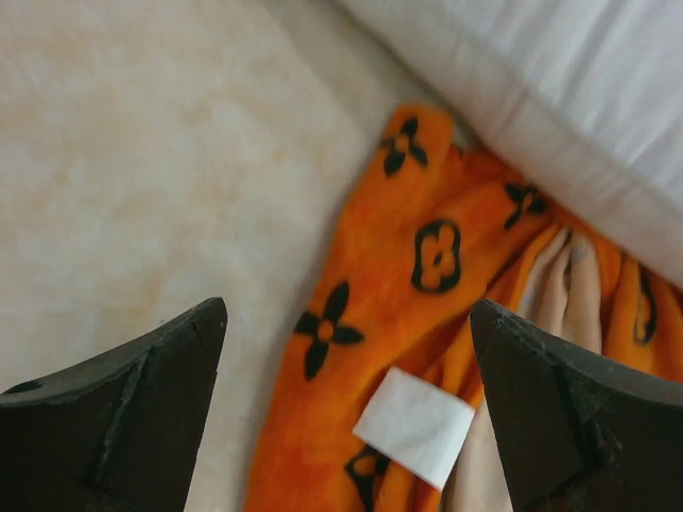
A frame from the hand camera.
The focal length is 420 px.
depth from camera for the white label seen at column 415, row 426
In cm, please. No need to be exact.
24 centimetres
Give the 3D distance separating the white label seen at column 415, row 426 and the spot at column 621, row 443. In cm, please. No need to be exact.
19 centimetres
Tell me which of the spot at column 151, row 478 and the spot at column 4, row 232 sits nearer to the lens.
the spot at column 151, row 478
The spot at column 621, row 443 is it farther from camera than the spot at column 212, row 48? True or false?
false
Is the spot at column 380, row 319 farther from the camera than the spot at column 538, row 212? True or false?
false
